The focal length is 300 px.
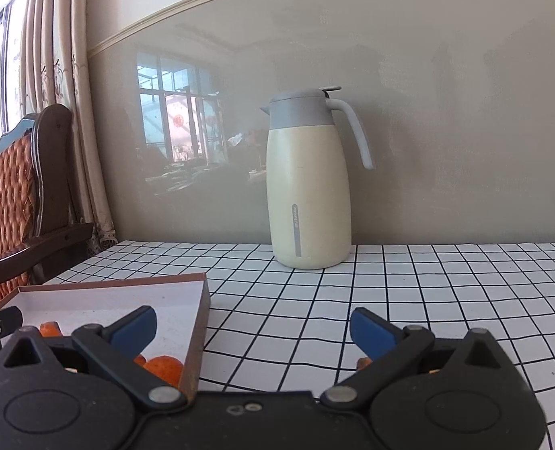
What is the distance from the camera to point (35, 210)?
0.57 metres

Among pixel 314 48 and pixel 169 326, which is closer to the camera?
pixel 169 326

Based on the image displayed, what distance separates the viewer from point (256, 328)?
0.33 metres

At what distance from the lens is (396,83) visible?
46.7cm

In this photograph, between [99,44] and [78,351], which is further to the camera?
[99,44]

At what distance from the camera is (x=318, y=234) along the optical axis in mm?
440

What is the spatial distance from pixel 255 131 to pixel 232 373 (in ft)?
1.49

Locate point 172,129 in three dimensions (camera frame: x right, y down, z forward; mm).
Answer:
(-233, -219, 623)

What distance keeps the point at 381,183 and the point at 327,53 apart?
260 mm

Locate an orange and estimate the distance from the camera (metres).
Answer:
(163,367), 0.211 metres

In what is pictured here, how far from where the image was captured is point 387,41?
44.7 centimetres

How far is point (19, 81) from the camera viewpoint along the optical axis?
24.57 inches

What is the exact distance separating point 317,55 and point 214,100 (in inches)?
8.96

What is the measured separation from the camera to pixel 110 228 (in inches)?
28.74

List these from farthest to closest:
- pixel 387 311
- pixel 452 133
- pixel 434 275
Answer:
1. pixel 452 133
2. pixel 434 275
3. pixel 387 311

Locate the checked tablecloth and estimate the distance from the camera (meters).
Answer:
[422, 287], 0.367 meters

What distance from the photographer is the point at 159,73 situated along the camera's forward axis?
0.59 m

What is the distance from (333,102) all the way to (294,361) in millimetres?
348

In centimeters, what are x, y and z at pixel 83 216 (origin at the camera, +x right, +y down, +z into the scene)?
(-52.3, -2.8, 69.3)
